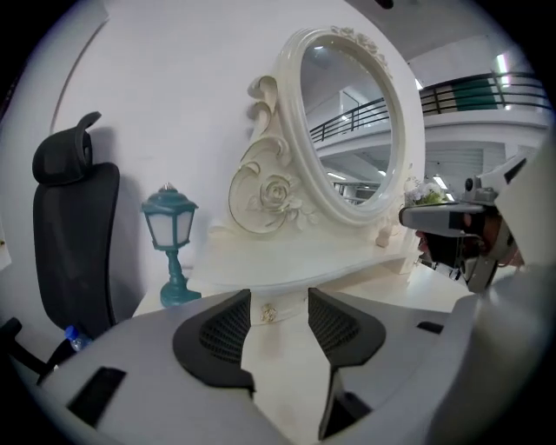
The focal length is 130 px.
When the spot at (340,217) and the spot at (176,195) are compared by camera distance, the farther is the spot at (340,217).
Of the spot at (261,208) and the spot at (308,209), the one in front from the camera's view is the spot at (261,208).
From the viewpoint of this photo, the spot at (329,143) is 3605 mm away.
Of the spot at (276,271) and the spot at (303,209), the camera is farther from the spot at (303,209).
